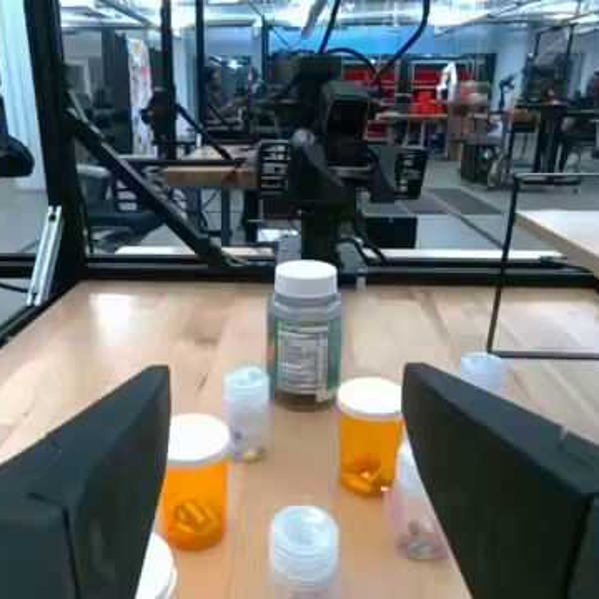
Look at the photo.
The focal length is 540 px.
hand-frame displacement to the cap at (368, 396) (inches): 3 right, 5 down and 8 forward
